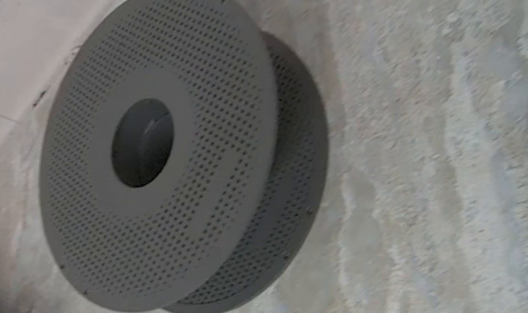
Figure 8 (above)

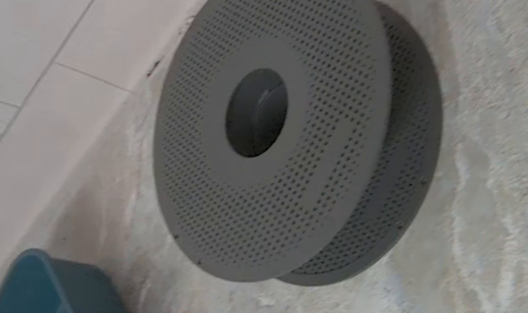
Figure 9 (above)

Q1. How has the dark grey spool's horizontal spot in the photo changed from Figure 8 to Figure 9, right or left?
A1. right

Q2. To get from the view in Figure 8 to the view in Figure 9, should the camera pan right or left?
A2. left

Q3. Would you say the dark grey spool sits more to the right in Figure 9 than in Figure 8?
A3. yes

